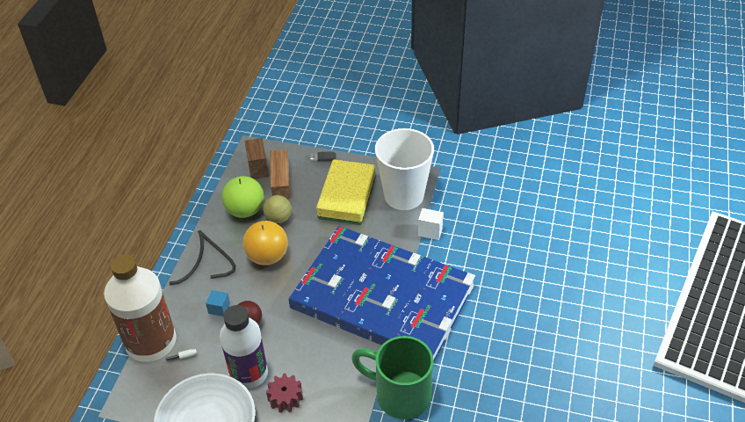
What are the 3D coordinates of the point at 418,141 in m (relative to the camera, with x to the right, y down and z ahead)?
(0.070, -0.105, 1.339)

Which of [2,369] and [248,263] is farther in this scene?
[2,369]

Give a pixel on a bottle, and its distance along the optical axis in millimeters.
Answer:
(139,310), 1102 millimeters

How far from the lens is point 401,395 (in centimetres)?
107.5

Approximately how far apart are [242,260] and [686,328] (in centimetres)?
63.1

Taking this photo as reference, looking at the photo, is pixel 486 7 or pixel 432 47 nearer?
pixel 486 7

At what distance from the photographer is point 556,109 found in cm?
149.7

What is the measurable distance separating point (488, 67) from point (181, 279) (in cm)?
57.3

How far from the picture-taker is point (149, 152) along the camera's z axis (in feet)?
8.563

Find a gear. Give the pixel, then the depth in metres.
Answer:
[285, 393], 1.123 metres

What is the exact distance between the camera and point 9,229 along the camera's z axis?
2.415 metres

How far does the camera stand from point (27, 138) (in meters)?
2.662

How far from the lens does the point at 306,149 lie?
1456 mm

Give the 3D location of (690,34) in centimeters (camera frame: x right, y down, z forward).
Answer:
(59.5, -33.0, 164.8)

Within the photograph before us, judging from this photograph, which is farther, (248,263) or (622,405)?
(248,263)

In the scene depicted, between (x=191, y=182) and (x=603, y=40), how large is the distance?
1316 mm

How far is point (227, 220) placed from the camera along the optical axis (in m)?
1.354

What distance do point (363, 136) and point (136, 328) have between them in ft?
1.737

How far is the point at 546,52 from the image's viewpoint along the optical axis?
1.396m
